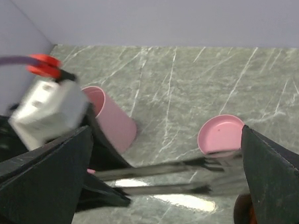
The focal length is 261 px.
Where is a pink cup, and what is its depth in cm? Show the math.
Pixel: (113, 125)
Edge pixels: (83, 88), (131, 142)
Size in pixels = √((131 − 83)² + (142 − 88)²) = 72 px
Actual size ≈ 18.0 cm
Distance from the camera = focal length × actual size ÷ size in pixels = 261 × 18.0 ÷ 72 = 65.2 cm
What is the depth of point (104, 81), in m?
0.834
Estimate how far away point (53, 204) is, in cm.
10.3
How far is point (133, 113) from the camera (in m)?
0.729
